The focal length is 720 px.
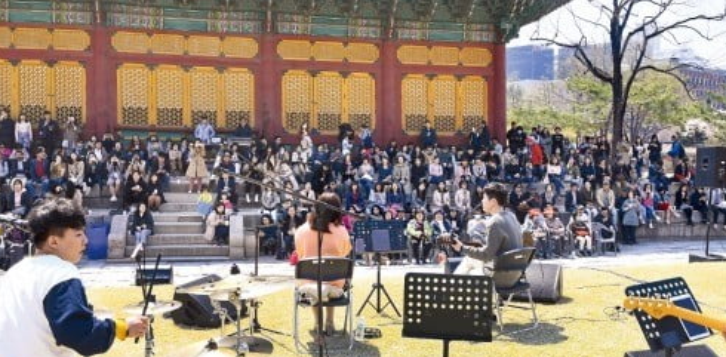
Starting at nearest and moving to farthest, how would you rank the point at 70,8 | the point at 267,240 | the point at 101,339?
the point at 101,339 → the point at 267,240 → the point at 70,8

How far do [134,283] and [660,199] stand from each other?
15.6m

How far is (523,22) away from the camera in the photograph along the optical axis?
21251 mm

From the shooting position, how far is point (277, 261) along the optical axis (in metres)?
15.6

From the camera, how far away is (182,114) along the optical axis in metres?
20.7

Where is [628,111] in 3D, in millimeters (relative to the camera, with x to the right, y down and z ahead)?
(16478, -4132, 44159)

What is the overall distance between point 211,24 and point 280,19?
75.9 inches

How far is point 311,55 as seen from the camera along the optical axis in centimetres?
2093

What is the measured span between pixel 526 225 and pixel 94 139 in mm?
11099

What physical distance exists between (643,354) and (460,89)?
57.3ft

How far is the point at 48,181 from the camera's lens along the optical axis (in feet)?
56.1

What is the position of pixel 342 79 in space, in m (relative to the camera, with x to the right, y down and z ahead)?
(-0.59, -2.92, 21.26)

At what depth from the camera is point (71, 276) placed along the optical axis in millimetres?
3641

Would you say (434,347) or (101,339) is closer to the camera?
(101,339)

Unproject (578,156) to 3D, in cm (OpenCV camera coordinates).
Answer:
(667, -69, 2210)

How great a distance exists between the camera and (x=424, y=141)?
21340mm

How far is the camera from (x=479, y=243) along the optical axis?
8.69 metres

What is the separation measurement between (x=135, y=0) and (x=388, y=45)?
7.10m

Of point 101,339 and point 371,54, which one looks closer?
point 101,339

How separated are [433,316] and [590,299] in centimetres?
583

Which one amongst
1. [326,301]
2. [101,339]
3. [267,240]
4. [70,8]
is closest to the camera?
[101,339]

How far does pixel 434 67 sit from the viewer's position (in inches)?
851

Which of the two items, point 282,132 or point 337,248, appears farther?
point 282,132
